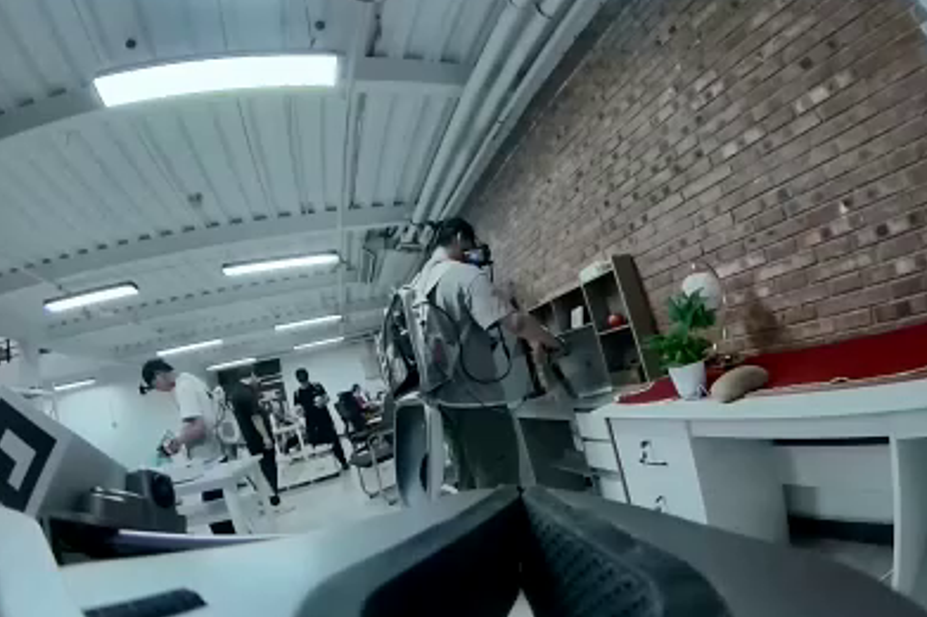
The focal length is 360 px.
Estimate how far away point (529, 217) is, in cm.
243.4
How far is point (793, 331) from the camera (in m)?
1.075
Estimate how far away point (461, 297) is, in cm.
139.4
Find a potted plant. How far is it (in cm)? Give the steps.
Location: (683, 350)
Opposite edges: (673, 384), (688, 292)
Size in pixels = sqrt((688 - 673)^2 + (384 - 292)^2) = 93 px
Actual size: about 26.5 cm
Depth = focal length * actual size / size in pixels = 360 * 26.5 / 93 = 102.6 cm
